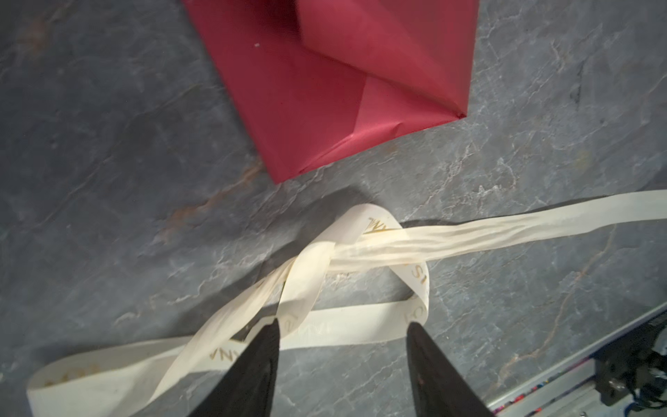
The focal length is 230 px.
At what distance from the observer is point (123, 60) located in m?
0.119

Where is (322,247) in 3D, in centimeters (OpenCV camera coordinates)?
(-0.9, 2.5, 14.7)

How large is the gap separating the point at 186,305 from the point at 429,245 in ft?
0.554

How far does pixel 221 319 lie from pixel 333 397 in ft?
0.361

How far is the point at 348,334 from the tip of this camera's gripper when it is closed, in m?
0.093

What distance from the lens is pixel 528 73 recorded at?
6.85 inches

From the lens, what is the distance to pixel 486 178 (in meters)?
0.182

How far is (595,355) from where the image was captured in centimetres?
25.7

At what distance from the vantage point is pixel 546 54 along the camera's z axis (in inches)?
6.88

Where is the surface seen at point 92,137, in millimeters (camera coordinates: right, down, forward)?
(-129, -33, 122)

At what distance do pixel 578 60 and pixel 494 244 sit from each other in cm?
14.8

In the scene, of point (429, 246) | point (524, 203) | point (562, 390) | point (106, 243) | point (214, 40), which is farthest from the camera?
point (562, 390)

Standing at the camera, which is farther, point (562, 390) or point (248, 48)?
point (562, 390)

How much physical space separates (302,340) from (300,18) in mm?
176

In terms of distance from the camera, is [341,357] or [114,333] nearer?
[114,333]

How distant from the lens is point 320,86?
0.402ft

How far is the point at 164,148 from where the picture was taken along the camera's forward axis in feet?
0.427

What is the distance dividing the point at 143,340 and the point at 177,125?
0.126m

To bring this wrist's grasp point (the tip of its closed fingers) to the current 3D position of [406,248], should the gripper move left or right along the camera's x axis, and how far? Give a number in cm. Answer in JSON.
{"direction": "right", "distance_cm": 5.0}

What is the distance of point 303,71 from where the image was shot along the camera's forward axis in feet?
0.394

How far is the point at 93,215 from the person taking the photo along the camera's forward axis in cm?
12.9

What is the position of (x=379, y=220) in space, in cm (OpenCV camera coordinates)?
(2.9, 1.0, 16.0)

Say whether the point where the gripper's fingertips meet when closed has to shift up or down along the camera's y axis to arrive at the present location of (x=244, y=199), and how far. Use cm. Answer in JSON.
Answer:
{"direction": "up", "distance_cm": 5.4}

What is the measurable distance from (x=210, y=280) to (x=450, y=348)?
202mm

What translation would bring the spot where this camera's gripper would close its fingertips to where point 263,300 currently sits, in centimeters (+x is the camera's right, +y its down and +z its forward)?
(-4.7, 0.7, 5.8)

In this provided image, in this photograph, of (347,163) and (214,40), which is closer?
(214,40)

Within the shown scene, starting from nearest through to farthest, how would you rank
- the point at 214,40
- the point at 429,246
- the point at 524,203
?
1. the point at 214,40
2. the point at 429,246
3. the point at 524,203
